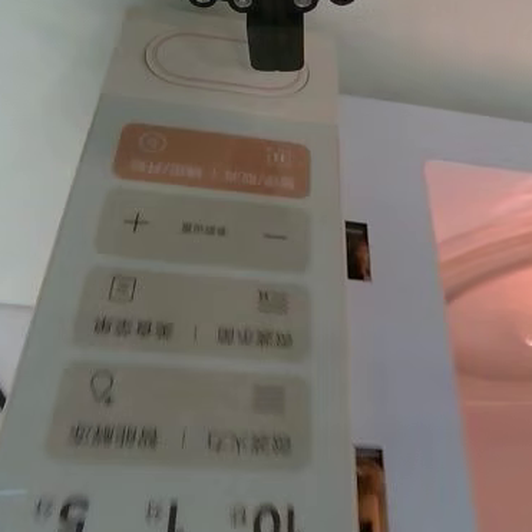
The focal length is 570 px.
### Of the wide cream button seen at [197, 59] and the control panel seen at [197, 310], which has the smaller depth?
That would be the control panel.

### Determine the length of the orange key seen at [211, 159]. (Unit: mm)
57 mm, roughly.

